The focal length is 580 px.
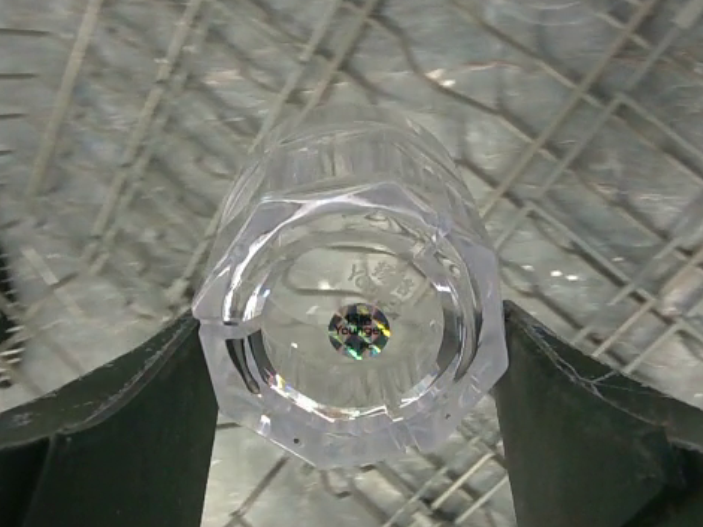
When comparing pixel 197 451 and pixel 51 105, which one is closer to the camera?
pixel 197 451

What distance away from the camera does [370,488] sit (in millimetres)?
357

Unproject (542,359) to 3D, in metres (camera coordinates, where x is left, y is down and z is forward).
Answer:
(-0.034, 0.017, 0.104)

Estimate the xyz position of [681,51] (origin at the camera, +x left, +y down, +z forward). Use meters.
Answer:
(-0.134, -0.086, 0.230)

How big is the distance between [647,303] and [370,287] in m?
0.197

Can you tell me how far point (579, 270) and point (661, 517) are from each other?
0.223 metres

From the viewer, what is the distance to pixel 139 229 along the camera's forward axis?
1.227ft

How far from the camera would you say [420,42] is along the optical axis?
0.272 meters

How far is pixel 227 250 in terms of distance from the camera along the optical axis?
0.376 ft

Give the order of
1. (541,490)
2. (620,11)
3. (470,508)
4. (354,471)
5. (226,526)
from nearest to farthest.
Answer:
(541,490), (620,11), (470,508), (354,471), (226,526)

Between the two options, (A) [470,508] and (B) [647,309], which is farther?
(A) [470,508]

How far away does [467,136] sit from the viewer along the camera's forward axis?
0.901ft

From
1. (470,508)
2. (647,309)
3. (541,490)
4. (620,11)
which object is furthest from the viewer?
(470,508)

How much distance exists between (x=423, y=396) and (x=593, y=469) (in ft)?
0.152

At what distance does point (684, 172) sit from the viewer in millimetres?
242

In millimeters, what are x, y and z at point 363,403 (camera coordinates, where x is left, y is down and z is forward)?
(-3, 30, 124)

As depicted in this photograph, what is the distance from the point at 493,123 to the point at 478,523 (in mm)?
223

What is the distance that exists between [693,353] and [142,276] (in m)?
0.319

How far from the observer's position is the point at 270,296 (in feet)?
0.383

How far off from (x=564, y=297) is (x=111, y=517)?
9.47 inches

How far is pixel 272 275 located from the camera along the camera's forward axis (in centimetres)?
11.5

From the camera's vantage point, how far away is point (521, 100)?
0.854 ft

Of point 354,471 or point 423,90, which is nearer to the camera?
point 423,90
